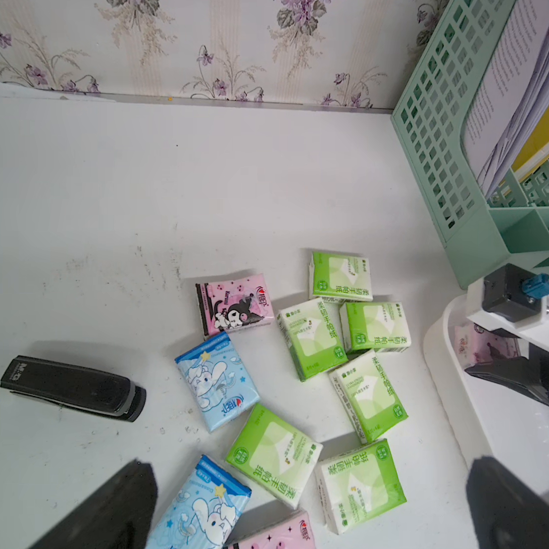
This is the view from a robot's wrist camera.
Compute the lateral displacement of the black stapler from the center of the fingertips. (Unit: m) Use a full sentence.
The sideways correction needed to align the end effector with the black stapler is 0.196 meters to the left.
How far does the TCP still need to travel forward to reach the level of the black stapler? (Unit: m) Use a full sentence.
Counting only the direction the gripper points, the black stapler is ahead of the jaw tips by 0.145 meters.
